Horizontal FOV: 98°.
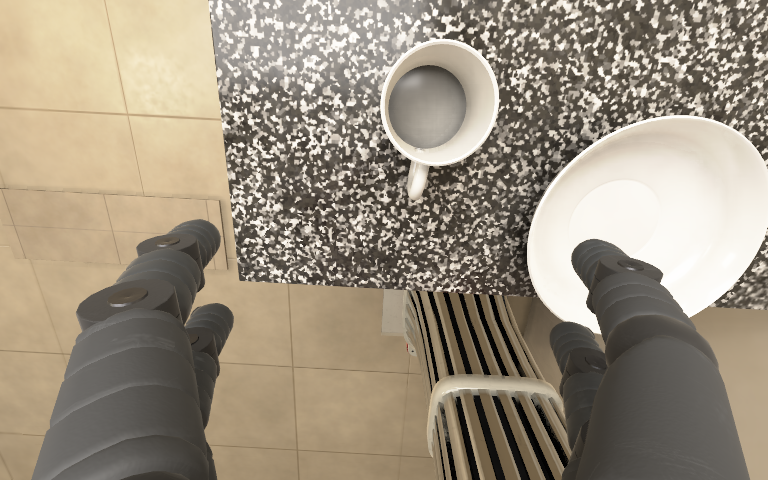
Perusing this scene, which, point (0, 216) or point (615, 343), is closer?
point (615, 343)

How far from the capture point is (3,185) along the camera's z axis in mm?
1320

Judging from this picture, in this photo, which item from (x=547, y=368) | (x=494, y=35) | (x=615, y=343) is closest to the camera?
(x=615, y=343)

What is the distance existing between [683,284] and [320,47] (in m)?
0.45

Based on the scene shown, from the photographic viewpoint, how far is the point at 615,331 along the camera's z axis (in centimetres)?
7.7

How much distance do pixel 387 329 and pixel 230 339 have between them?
754mm

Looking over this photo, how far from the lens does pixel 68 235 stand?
1375 millimetres

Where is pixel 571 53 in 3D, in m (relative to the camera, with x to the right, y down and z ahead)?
(0.176, -0.175, 0.315)

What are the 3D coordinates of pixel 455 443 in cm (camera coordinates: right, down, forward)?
(12.0, 34.3, 56.6)

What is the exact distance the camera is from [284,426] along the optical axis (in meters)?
1.74

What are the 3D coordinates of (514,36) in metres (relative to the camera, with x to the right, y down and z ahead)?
(0.121, -0.188, 0.311)

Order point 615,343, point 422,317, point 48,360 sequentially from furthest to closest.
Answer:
1. point 48,360
2. point 422,317
3. point 615,343

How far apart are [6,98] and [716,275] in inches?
77.88

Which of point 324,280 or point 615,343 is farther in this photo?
point 324,280

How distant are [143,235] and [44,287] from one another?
57.1 cm

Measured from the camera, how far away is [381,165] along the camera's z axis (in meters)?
0.35

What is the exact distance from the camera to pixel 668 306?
0.261 feet

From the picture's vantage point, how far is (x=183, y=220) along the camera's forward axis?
134.2 cm

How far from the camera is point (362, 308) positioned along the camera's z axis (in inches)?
58.28

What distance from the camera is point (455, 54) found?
0.26 m

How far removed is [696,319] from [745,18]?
61.6 cm

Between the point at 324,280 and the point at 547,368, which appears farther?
the point at 547,368

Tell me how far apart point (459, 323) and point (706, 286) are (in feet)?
1.80
